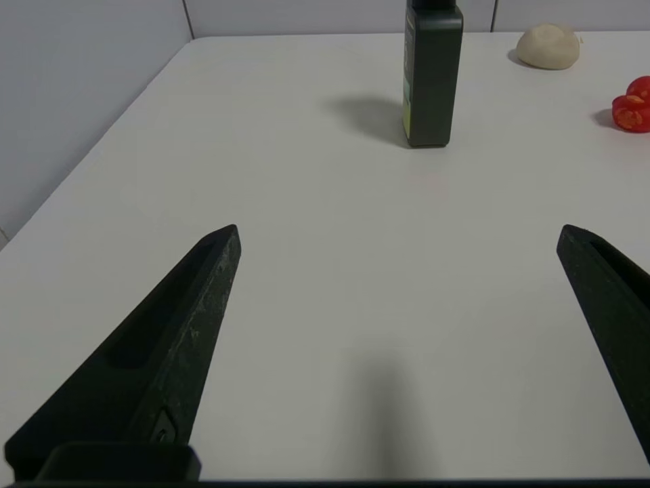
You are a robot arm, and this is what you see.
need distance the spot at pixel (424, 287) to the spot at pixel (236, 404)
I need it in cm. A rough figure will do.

13 centimetres

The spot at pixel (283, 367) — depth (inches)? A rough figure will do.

10 inches

